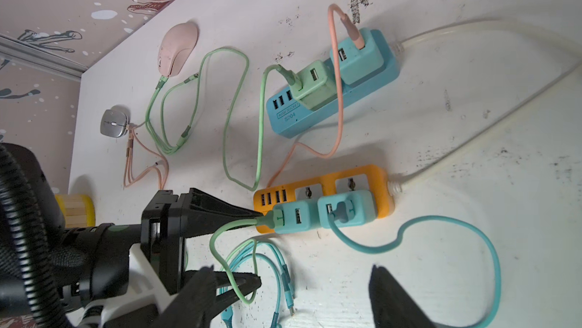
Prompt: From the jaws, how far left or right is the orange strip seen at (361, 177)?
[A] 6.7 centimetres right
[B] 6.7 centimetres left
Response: [A]

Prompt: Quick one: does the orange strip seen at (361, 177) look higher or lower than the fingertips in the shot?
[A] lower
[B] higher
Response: [B]

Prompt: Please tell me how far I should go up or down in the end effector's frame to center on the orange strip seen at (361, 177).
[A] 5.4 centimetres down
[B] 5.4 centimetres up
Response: [A]

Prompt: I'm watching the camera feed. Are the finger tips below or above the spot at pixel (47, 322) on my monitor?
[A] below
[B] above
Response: [B]

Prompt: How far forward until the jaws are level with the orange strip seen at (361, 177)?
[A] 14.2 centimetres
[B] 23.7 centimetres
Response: [A]

